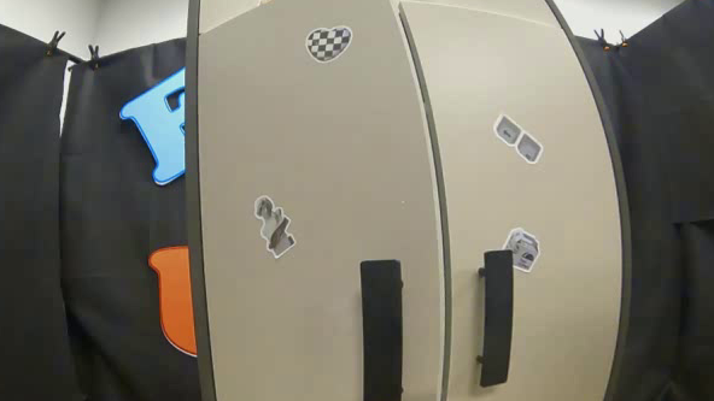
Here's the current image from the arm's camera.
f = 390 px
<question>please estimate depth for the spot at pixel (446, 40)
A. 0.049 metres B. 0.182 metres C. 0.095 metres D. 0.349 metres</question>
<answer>D.</answer>
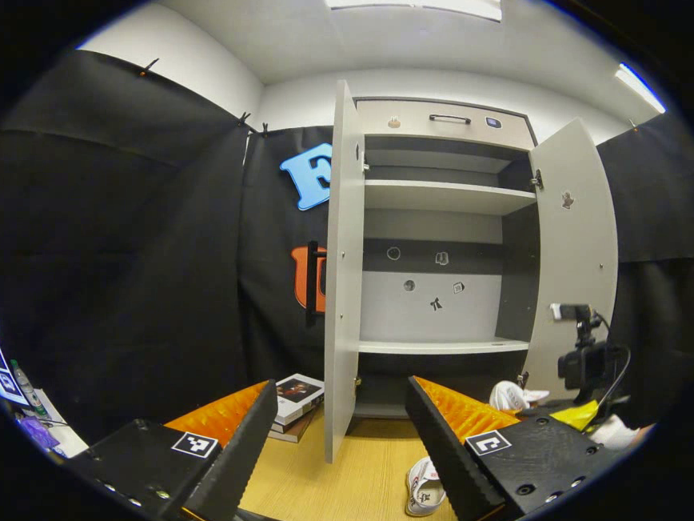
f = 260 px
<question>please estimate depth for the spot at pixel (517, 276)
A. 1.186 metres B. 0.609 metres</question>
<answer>B.</answer>
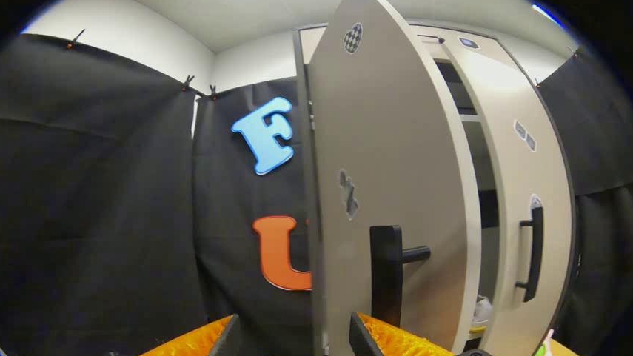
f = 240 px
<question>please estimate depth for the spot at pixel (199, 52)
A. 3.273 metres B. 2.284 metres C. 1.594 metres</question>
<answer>C.</answer>
